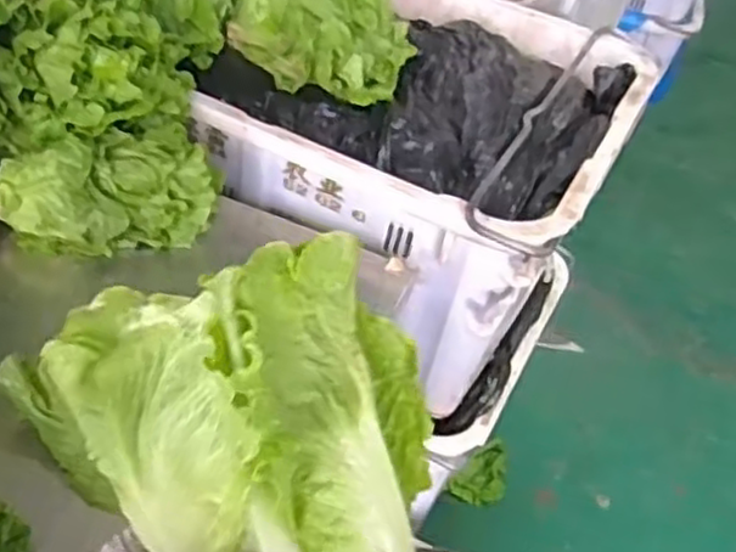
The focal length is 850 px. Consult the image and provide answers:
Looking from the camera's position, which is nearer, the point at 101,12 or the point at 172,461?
the point at 172,461

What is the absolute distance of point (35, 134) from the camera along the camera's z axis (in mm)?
821

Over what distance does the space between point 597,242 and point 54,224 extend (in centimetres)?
171.7

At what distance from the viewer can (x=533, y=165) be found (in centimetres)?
97.9

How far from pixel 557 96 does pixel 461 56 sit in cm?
13.2

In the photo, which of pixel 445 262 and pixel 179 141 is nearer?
pixel 179 141

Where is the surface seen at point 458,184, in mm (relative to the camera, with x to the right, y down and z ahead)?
(95, -101, 963)

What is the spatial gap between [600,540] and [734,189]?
4.076 ft

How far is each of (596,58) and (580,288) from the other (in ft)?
3.574

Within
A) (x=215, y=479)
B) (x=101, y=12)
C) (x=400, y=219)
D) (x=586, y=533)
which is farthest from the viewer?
(x=586, y=533)

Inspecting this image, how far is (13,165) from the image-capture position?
0.801m

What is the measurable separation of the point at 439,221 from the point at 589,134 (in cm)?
26.0

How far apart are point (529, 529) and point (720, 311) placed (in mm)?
979

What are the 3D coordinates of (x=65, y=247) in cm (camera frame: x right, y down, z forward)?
(-30.4, -2.9, 82.4)

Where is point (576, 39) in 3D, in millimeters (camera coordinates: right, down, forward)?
(272, -316, 1196)

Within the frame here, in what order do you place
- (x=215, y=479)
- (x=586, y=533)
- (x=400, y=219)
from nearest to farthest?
(x=215, y=479)
(x=400, y=219)
(x=586, y=533)

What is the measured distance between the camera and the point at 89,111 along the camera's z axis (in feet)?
2.616

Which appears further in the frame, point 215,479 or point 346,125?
point 346,125

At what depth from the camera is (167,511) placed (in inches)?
11.93

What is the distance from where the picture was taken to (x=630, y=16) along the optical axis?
220.5cm

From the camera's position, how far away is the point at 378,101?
101.4 cm

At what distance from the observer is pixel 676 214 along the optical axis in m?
2.495

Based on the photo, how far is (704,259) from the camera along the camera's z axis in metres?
2.425
